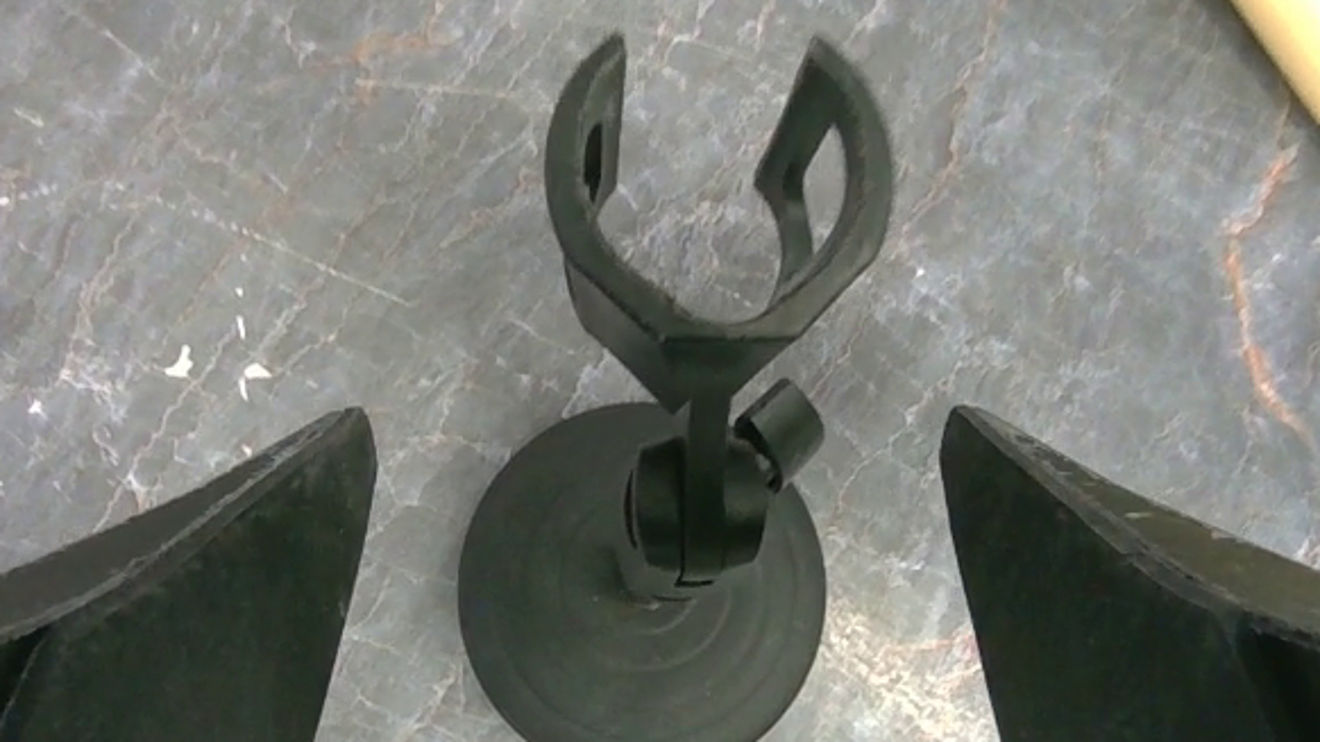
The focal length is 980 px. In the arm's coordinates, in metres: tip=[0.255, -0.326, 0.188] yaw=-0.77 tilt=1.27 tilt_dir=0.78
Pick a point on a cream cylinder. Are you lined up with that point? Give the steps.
Cream cylinder: pixel (1287, 3)
Spot straight below the gripper: (626, 574)
Gap right in the picture ≈ 0.262 m
Gap up in the picture ≈ 0.220 m
Picture right, in the arm's axes = (cos(yaw), sin(yaw)) = (cos(-0.77), sin(-0.77)) = (0.718, -0.696)
Picture up, in the arm's axes = (-sin(yaw), cos(yaw)) = (0.696, 0.718)
Move = gap right × picture right + gap up × picture up = 0.262 × (0.718, -0.696) + 0.220 × (0.696, 0.718) = (0.341, -0.024) m
Target = tip + move = (0.255, -0.326) + (0.341, -0.024) = (0.596, -0.350) m
Distance to move = √(0.341² + (-0.024)²) = 0.342 m
Lined up (within 0.02 m)? 0.342 ≥ 0.02, so no
